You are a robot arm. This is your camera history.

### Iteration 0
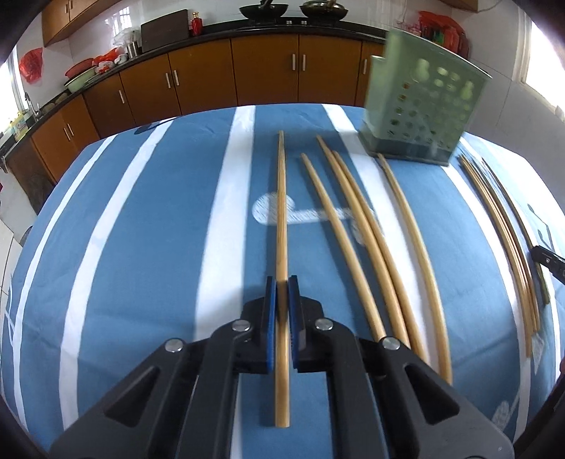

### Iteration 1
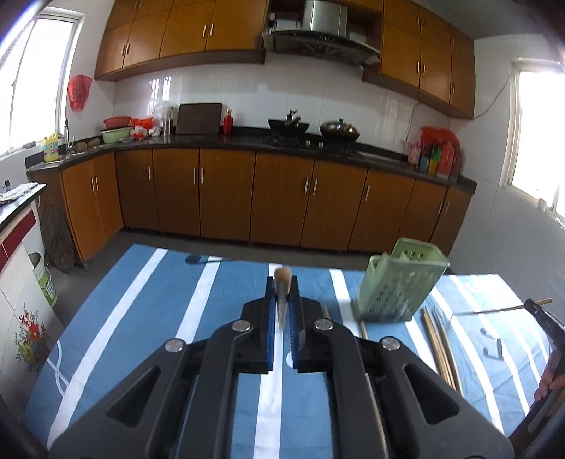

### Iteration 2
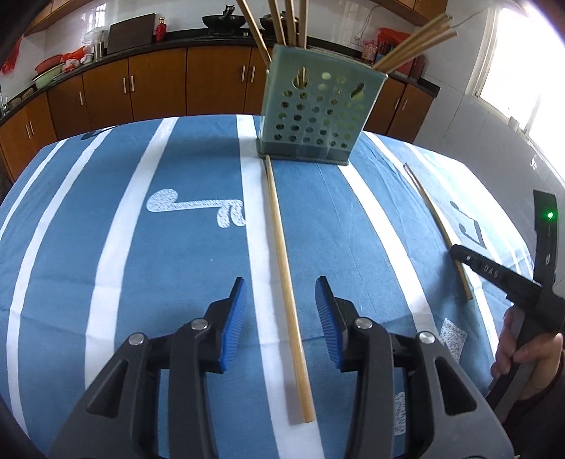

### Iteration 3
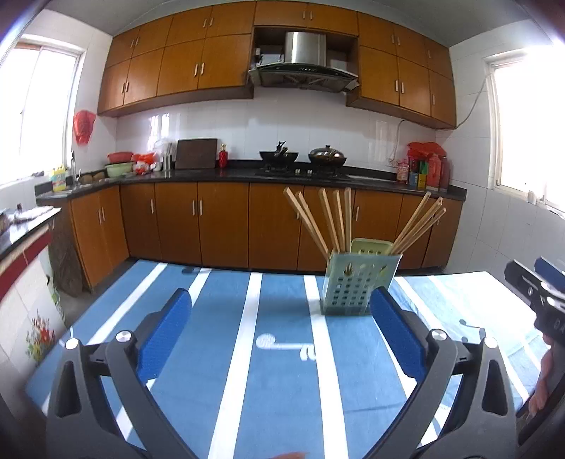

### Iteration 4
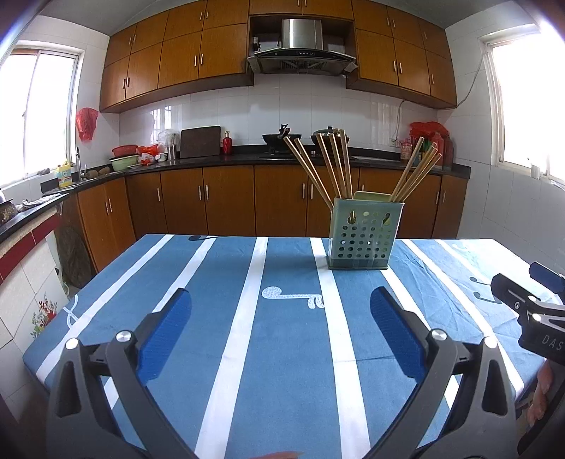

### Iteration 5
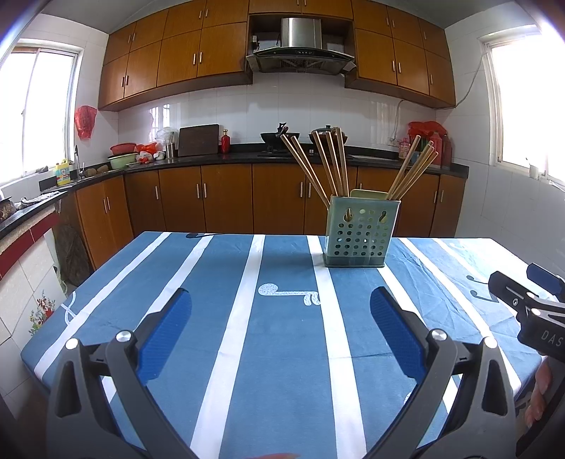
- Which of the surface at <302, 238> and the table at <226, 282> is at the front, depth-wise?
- The table at <226, 282>
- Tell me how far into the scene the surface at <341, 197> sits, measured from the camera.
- Around 34.6 centimeters
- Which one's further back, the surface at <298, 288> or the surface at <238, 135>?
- The surface at <238, 135>
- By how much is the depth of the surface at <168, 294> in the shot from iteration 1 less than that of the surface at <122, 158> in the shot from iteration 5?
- 125.8 centimeters
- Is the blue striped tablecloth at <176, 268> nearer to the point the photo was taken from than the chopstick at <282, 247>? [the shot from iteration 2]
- Yep
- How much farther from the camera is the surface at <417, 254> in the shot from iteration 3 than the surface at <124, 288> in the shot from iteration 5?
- 130.8 centimeters
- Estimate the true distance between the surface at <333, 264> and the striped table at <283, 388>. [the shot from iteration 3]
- Around 21.3 centimeters
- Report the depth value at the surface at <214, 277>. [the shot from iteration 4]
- Around 36.9 centimeters
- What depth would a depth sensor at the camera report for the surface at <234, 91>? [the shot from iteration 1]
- Around 154.2 centimeters
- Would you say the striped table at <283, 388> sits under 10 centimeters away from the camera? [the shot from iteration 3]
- Nope
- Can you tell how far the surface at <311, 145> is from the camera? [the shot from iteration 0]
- Around 21.7 centimeters
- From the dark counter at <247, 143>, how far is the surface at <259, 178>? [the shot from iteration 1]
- Around 24.7 centimeters
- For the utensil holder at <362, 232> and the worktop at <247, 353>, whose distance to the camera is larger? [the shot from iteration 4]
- The utensil holder
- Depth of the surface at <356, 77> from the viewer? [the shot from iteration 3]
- Around 126.2 centimeters
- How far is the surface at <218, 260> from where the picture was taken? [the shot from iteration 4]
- Around 42.9 centimeters
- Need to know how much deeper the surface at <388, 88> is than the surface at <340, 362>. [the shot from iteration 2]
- Around 111.9 centimeters
